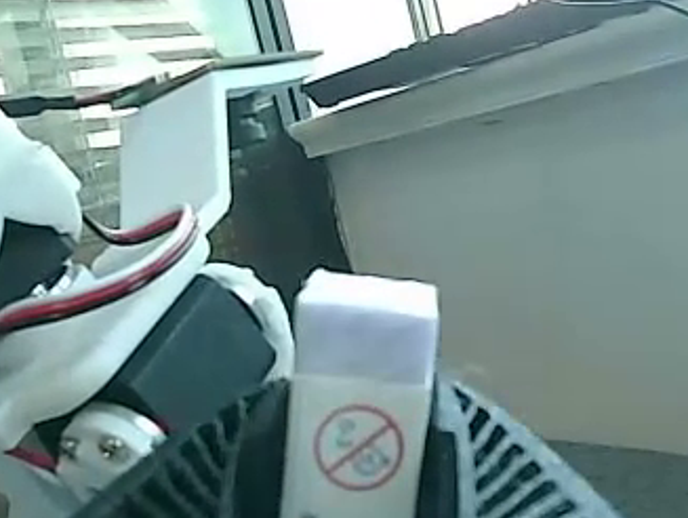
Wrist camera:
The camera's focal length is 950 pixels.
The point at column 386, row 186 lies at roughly 745 mm from the camera.
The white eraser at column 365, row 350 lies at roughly 106 mm from the camera.
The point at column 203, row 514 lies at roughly 99 mm from the camera.
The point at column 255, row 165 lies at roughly 802 mm from the camera.
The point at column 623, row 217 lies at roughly 570 mm from the camera.
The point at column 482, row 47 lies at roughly 578 mm from the camera.
